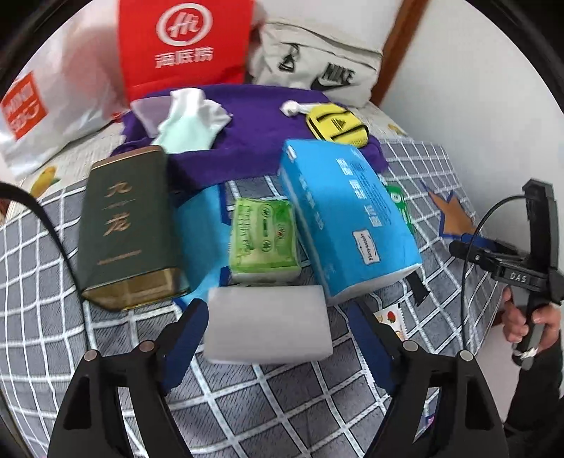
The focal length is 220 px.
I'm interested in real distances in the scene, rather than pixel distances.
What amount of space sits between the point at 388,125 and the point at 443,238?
0.343 metres

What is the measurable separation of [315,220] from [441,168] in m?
0.429

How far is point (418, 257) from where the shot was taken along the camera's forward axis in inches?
6.22

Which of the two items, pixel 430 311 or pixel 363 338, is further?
pixel 430 311

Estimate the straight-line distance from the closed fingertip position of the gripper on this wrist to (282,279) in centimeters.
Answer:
4.6

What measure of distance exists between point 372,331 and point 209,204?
183 millimetres

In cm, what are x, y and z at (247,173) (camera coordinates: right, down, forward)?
(-3.3, -7.7, 22.5)

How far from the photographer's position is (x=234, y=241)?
17.2cm

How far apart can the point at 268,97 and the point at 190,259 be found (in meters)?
0.313

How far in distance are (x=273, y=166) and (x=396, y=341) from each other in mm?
209

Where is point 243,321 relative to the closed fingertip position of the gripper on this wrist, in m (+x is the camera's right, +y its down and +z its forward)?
(-0.022, 0.015, 0.003)

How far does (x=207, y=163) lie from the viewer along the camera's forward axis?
194mm

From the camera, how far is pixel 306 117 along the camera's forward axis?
1.058ft

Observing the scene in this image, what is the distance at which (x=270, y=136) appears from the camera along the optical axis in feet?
0.900

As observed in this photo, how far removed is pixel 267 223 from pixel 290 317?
0.078 metres

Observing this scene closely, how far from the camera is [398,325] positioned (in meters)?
0.181

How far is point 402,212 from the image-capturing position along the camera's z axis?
10.10 inches

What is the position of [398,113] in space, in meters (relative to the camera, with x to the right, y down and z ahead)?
(0.414, -0.448, 0.557)

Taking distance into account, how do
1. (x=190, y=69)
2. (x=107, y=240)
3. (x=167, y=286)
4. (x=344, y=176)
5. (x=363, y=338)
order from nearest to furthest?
1. (x=363, y=338)
2. (x=107, y=240)
3. (x=167, y=286)
4. (x=344, y=176)
5. (x=190, y=69)

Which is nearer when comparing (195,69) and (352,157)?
(352,157)

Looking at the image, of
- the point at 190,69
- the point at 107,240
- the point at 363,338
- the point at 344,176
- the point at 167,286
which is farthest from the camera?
the point at 190,69

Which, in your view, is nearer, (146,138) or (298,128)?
(146,138)

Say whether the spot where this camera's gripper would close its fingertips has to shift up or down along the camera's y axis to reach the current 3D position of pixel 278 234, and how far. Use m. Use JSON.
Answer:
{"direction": "up", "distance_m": 0.043}

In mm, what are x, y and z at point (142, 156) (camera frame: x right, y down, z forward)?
(-113, -74, 144)

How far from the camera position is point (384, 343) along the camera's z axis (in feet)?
0.227

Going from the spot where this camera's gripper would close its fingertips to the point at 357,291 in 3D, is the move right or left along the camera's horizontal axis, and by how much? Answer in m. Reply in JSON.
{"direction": "right", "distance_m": 0.061}

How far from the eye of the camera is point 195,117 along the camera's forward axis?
206 mm
